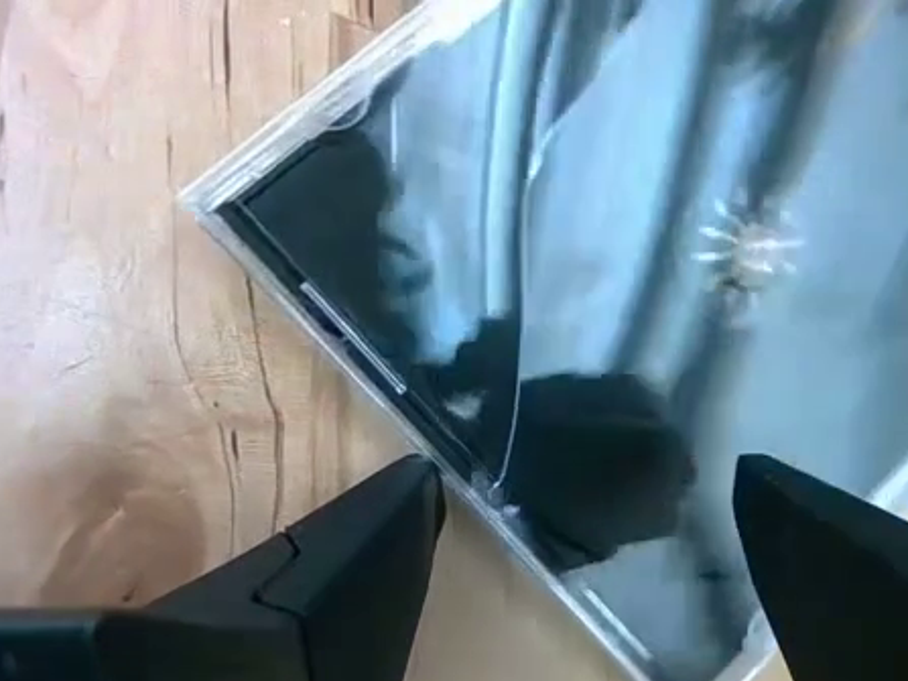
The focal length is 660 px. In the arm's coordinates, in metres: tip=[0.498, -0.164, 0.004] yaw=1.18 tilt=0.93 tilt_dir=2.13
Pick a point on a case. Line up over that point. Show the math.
Case: pixel (669, 234)
Where the gripper would land: (556, 496)
Error right in the image ≈ 0.009 m
Error up in the image ≈ 0.047 m
Image right, in the arm's axes = (cos(yaw), sin(yaw)) = (cos(1.18), sin(1.18)) = (0.381, 0.925)
Image up, in the arm's axes = (-sin(yaw), cos(yaw)) = (-0.925, 0.381)
Move = error right × image right + error up × image up = 0.009 × (0.381, 0.925) + 0.047 × (-0.925, 0.381) = (-0.040, 0.026) m
Target = tip + move = (0.498, -0.164) + (-0.040, 0.026) = (0.458, -0.138) m
Length of the move = √((-0.040)² + 0.026²) = 0.048 m
Already lined up (within 0.02 m)? 0.048 ≥ 0.02, so no
